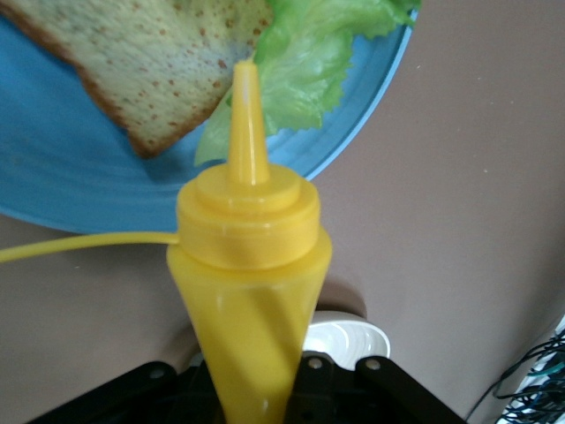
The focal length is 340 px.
### What is the distance between the camera and the bread seen at (159,63)? (in cm) Just the number.
12.0

### Depth-wise, which is further back, the plate seen at (71,182) or the bottle seen at (251,291)?
plate

### Need depth of the spot at (180,236) from the camera. (in cm) Just the number.
8.8

### Is the spot at (145,330) less than 10 cm away from where the picture was taken? Yes or no?
No

### What depth does the camera see the spot at (462,246) at? (in cm) Just the number.
31.3

### Would the spot at (151,148) be more than 20 cm from the camera in this shot? Yes or no?
No

